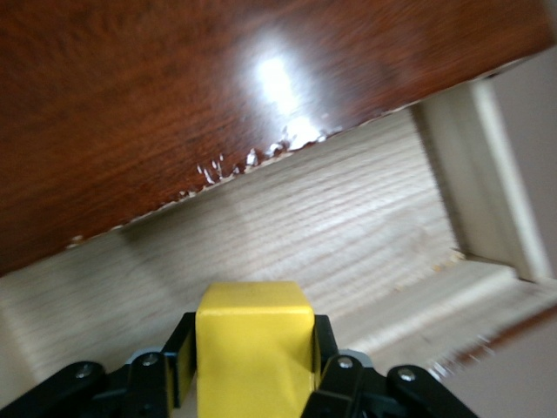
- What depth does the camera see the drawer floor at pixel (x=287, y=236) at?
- 23cm.
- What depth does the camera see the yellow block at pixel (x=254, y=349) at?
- 14cm.
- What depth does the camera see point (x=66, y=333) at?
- 21cm.
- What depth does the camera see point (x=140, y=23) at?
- 13cm.
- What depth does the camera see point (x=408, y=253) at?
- 24cm.
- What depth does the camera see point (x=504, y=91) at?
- 36cm.
